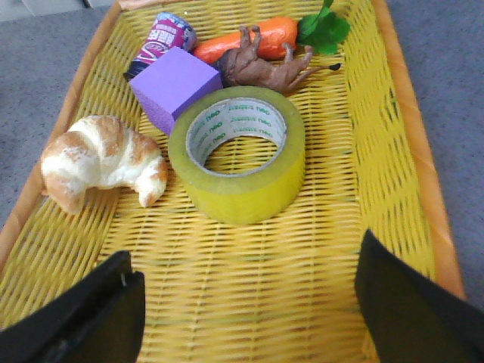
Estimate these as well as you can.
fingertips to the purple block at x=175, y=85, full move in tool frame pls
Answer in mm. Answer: left: 61 millimeters / up: 28 millimeters / forward: 233 millimeters
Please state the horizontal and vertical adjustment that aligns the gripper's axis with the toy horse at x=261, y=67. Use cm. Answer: right: 1.6 centimeters / up: 4.0 centimeters
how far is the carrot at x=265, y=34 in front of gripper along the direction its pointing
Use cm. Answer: around 30.3 centimeters
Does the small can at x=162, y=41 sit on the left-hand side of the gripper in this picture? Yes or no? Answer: yes
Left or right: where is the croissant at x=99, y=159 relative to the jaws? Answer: left
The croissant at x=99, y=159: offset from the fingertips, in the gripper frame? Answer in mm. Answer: left: 117 millimeters / down: 25 millimeters / forward: 187 millimeters
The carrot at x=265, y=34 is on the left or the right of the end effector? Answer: right
